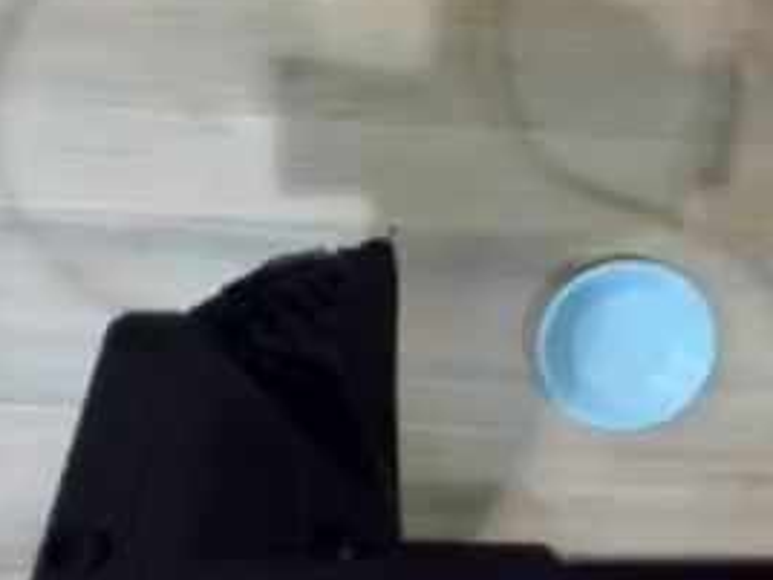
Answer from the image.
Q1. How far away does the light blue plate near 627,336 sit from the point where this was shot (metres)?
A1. 0.470

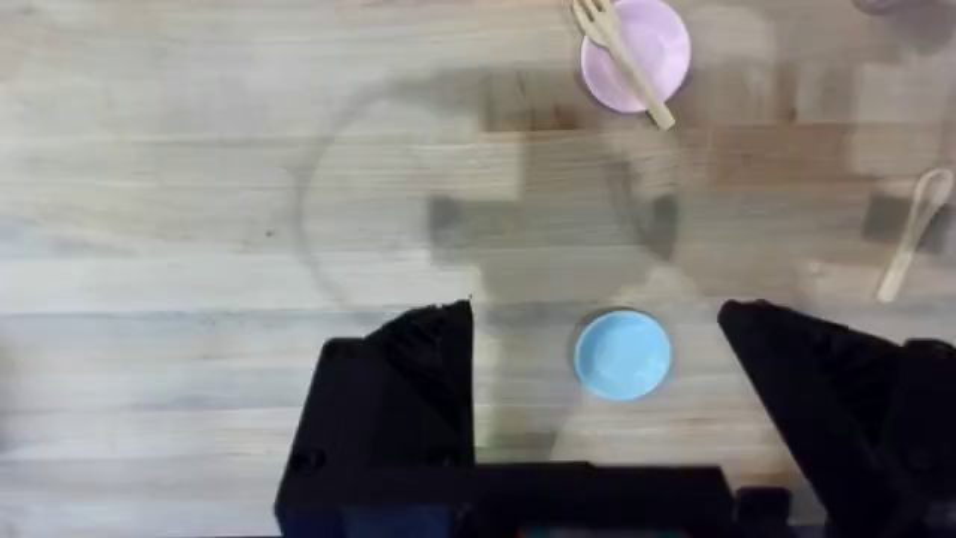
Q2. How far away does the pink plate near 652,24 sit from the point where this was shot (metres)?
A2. 0.394

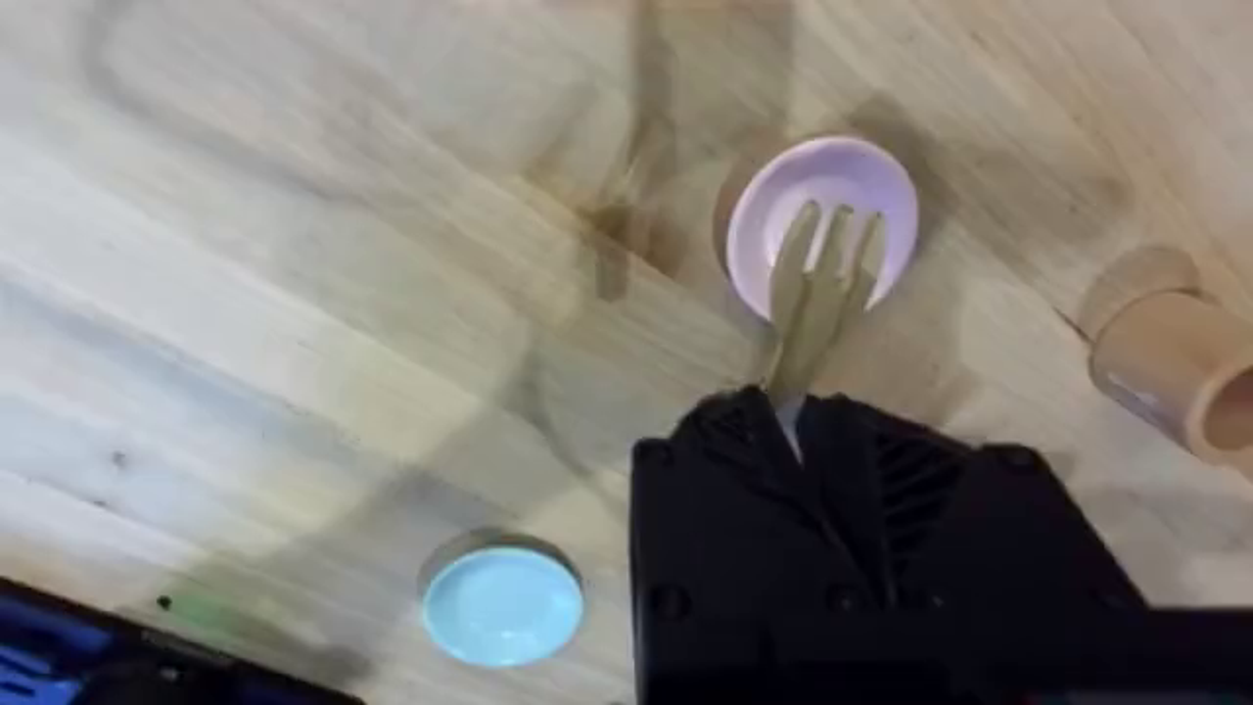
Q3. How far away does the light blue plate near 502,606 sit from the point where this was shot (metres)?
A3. 0.365

